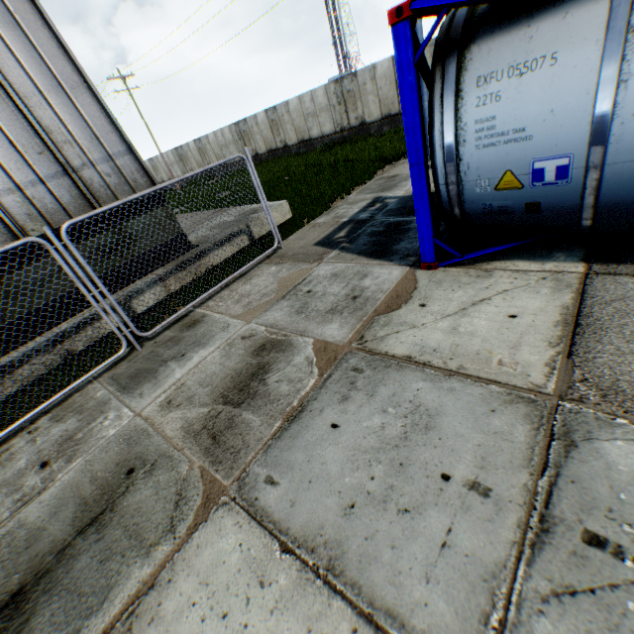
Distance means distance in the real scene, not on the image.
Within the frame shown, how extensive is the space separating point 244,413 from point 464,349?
243cm

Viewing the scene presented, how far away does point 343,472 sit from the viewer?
2.57 meters

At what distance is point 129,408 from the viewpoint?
4.15m

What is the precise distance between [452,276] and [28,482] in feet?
18.9

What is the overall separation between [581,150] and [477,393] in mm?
2540

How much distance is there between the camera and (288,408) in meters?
3.32

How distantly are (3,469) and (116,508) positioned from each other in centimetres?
222

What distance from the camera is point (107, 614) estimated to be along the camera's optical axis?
2.23m

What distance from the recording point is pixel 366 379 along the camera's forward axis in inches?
131

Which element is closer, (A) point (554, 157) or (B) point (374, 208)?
(A) point (554, 157)

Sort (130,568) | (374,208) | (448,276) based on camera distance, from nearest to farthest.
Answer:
(130,568)
(448,276)
(374,208)

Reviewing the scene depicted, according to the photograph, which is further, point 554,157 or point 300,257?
point 300,257

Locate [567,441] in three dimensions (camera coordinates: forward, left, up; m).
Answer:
(2.27, -1.79, -0.89)

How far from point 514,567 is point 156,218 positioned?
28.1 feet

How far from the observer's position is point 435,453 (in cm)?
248

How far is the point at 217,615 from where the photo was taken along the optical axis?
204 cm

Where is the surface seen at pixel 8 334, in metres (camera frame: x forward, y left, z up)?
(5.91, 5.76, -0.32)

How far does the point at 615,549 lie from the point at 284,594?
1.94 metres

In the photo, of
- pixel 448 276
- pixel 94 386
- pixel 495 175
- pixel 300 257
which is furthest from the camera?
pixel 300 257

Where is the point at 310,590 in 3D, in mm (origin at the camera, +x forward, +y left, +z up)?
(1999, 41, -1727)

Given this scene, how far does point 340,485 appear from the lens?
2.49 m

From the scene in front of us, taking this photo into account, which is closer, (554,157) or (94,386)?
(554,157)

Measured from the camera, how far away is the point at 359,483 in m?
2.46
